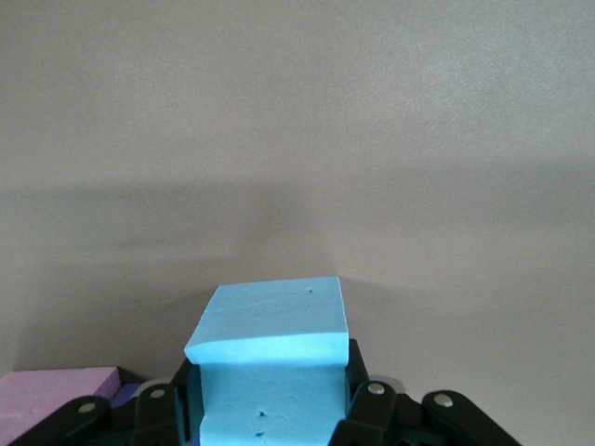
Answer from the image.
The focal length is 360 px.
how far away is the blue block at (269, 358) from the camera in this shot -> ~128 millimeters.
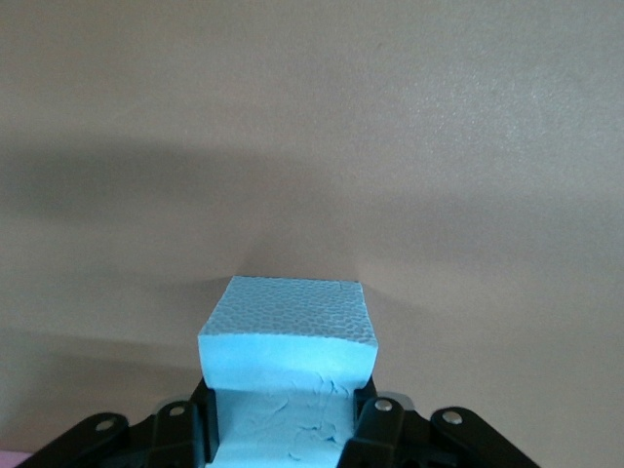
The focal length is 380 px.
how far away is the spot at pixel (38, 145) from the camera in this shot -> ~164 millimeters.
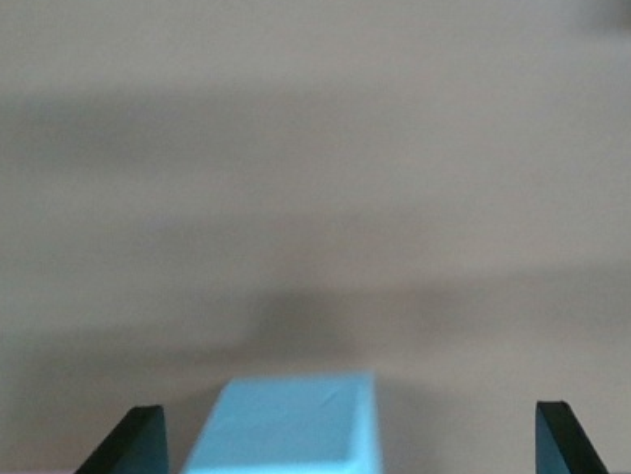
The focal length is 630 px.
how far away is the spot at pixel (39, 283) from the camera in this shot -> ~283 millimeters.
